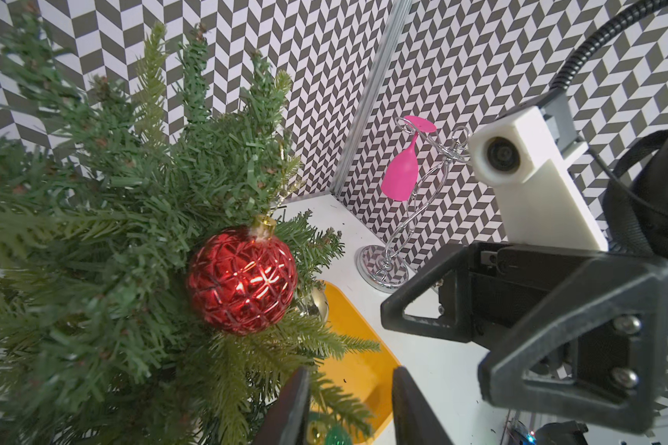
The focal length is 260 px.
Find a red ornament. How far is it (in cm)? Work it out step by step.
Position in the image: (243, 279)
Edges: (219, 234), (266, 327)
Size in pixels = √((266 - 219)² + (327 - 234)²) = 104 px
Physical size ≈ 5.0 cm
Distance = focal length × physical size / size in pixels = 260 × 5.0 / 104 = 12.5 cm
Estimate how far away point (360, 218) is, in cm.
87.0
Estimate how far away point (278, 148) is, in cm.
12.1
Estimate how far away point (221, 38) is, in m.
0.438
